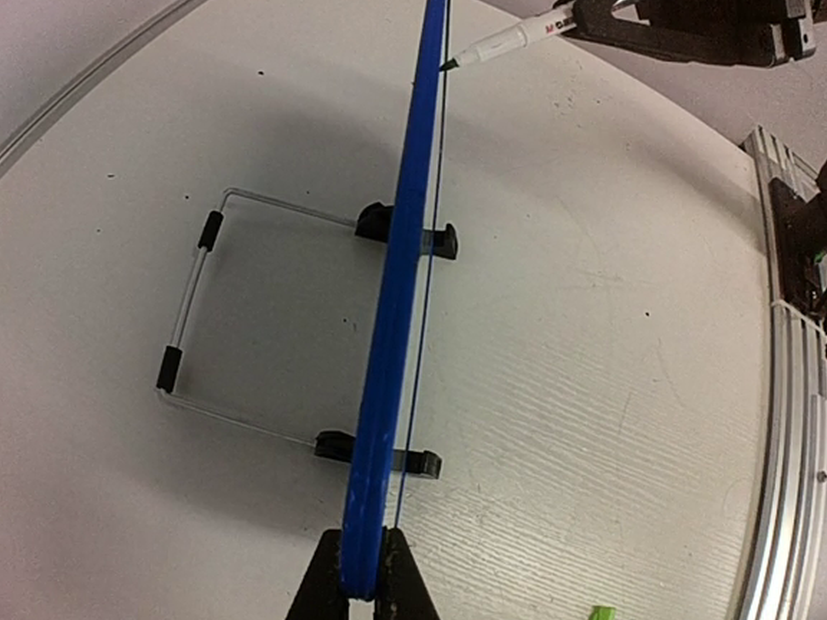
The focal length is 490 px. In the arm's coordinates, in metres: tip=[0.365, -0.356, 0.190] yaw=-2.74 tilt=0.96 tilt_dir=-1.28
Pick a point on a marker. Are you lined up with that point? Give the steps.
Marker: pixel (556, 22)
Spot straight below the gripper: (368, 544)
Gap right in the picture: about 0.070 m
Gap up in the picture: about 0.168 m
Picture right, in the arm's axes = (cos(yaw), sin(yaw)) = (cos(-2.74), sin(-2.74)) = (-0.920, -0.391)
Picture up, in the arm's axes = (-sin(yaw), cos(yaw)) = (0.391, -0.920)
Move = gap right * picture right + gap up * picture up = 0.070 * (-0.920, -0.391) + 0.168 * (0.391, -0.920) = (0.001, -0.182) m
New position = tip + move = (0.365, -0.356) + (0.001, -0.182) = (0.366, -0.538) m
Distance to move = sqrt(0.001^2 + (-0.182)^2) = 0.182 m
Lined up (within 0.02 m)? 0.182 >= 0.02, so no
